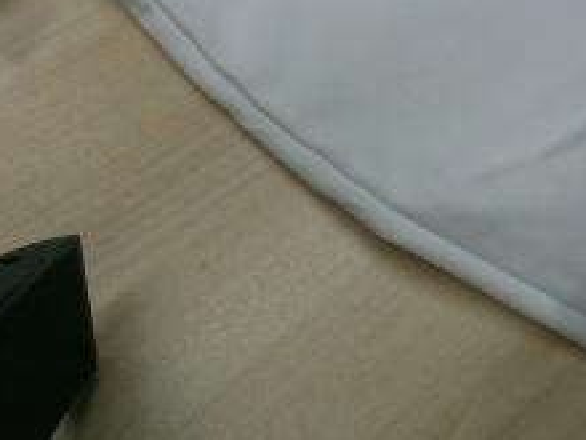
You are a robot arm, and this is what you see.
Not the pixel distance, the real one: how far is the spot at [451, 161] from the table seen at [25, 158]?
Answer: 8.9 centimeters
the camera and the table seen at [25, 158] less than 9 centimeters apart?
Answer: no
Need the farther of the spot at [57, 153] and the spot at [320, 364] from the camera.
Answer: the spot at [57, 153]
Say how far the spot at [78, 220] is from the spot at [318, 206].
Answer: 4.7 centimeters
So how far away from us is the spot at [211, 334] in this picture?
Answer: 10.4 centimeters
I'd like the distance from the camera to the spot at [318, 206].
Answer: 11.6 centimeters
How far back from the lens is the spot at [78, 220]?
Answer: 11.6 centimeters
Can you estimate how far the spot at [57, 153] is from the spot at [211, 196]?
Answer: 3.5 centimeters
